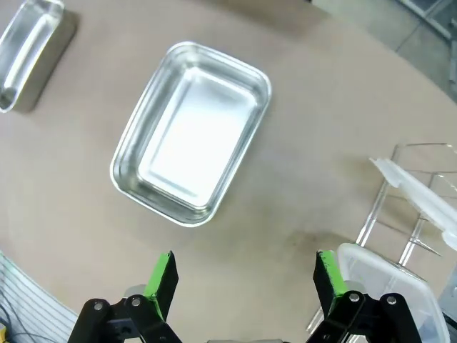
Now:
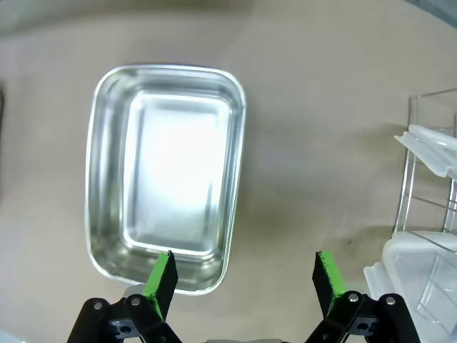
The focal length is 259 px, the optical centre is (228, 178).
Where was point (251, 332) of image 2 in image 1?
[208, 291]
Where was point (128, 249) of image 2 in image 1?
[139, 181]
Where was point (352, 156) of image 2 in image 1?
[335, 171]
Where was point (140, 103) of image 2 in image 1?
[190, 76]
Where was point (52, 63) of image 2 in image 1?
[131, 20]
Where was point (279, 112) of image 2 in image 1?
[290, 119]
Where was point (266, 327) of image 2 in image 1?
[222, 291]
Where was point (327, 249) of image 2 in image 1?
[293, 238]
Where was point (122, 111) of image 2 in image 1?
[176, 76]
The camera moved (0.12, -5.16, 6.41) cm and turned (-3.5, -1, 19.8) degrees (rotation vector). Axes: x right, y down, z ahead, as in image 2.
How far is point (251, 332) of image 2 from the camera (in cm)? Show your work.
In image 1: (208, 291)
Lens distortion: too large to triangulate
Depth by eye ≈ 27.0 cm
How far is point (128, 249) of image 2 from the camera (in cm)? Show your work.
In image 1: (139, 181)
Lens distortion: too large to triangulate
Depth by eye ≈ 25.8 cm
